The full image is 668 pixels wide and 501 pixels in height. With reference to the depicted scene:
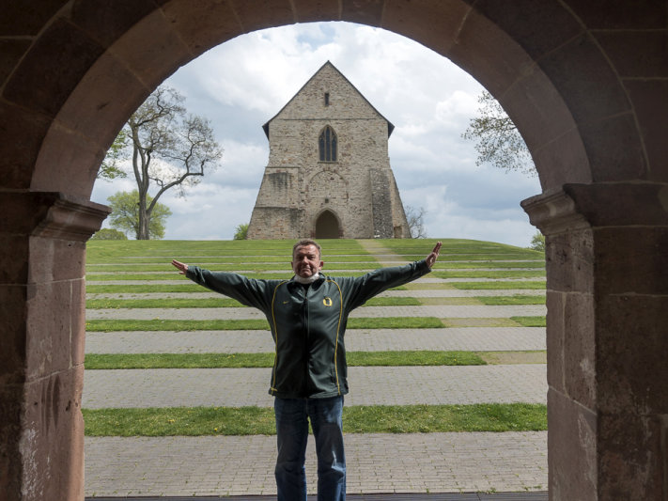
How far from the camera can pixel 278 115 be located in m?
33.9

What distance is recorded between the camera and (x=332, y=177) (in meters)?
33.9

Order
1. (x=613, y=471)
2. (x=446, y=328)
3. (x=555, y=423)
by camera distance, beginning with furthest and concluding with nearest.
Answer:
(x=446, y=328), (x=555, y=423), (x=613, y=471)

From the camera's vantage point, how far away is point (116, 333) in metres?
10.4

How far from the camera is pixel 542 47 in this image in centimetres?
270

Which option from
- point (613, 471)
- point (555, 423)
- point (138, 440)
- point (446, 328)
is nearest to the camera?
point (613, 471)

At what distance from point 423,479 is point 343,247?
70.8 ft

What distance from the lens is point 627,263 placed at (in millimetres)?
2556

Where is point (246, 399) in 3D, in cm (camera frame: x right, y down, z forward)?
(-111, 190, 610)

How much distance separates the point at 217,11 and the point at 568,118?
2225 millimetres

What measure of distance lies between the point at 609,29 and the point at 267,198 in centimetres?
3092

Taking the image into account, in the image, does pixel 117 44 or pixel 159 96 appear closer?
pixel 117 44

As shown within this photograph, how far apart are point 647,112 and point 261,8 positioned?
2393mm

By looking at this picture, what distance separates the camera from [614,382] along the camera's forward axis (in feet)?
8.28

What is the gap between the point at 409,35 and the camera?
3.35 metres

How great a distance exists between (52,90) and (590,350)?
337 cm

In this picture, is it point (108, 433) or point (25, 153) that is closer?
point (25, 153)

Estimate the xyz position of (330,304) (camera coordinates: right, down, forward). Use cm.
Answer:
(-2, 35, 309)

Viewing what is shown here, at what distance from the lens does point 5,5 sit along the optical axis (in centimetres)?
279

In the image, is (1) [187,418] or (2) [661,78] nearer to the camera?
(2) [661,78]

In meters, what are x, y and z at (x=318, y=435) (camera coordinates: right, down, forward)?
(-0.10, 1.16, 3.00)

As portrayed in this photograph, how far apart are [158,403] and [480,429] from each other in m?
3.90

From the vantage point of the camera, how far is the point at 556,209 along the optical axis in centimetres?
273
